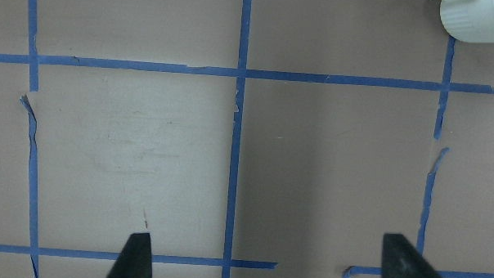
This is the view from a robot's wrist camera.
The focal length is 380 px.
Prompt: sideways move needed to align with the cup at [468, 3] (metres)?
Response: Right by 0.225 m.

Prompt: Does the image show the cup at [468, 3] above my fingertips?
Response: Yes.

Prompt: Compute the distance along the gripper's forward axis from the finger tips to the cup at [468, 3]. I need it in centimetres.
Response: 23.7 cm.

